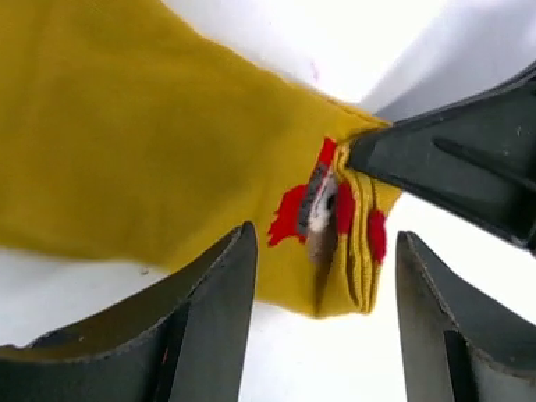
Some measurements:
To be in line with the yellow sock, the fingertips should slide 7.1 cm left.
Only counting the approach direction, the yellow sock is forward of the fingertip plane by 2.7 cm.
